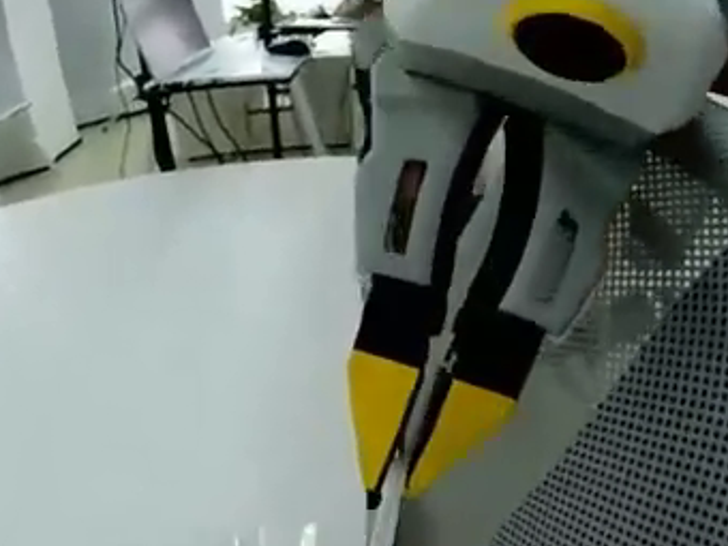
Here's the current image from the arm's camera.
[request] Guess how far the spot at [54, 356] is from the lens. Use m.
[reply] 0.371
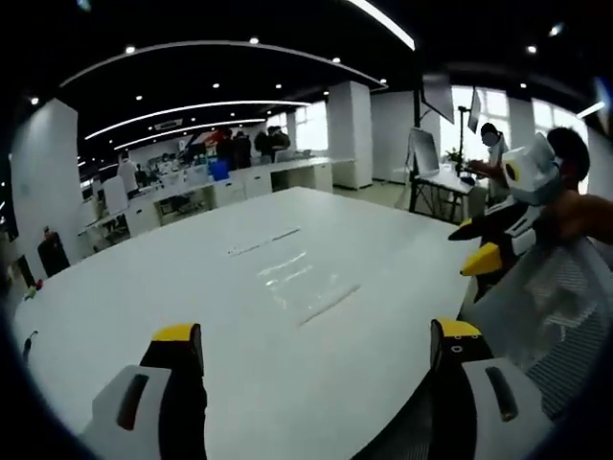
[request] Guess how far the spot at [218, 218] is from the lens. Use m.
[reply] 0.953
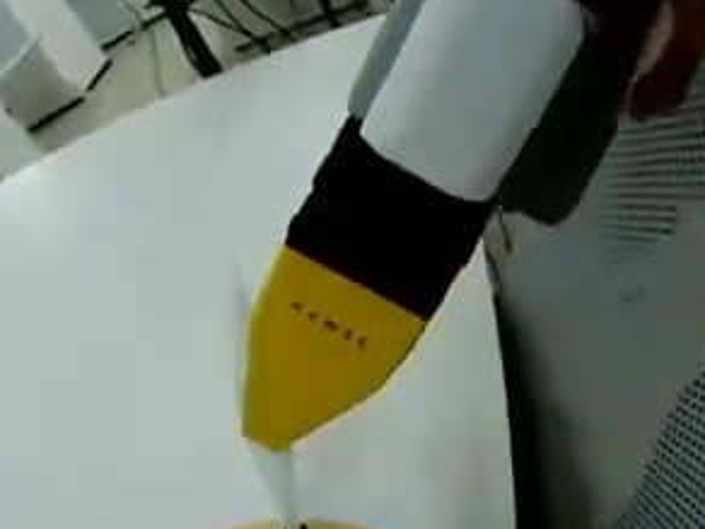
[request] Guess how far the spot at [199, 520] is from the lens. Use m.
[reply] 0.283
